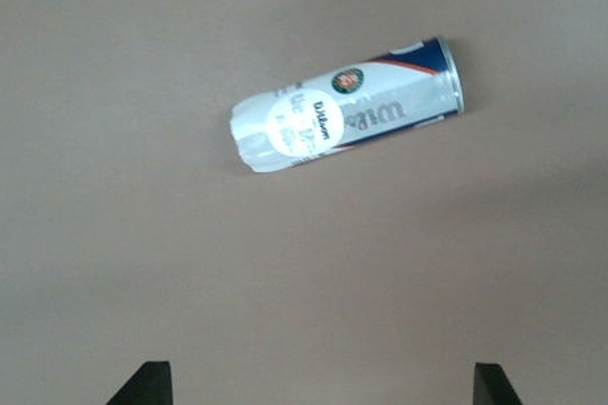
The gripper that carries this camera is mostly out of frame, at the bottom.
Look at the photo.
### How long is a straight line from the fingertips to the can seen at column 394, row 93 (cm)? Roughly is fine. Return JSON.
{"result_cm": 33}

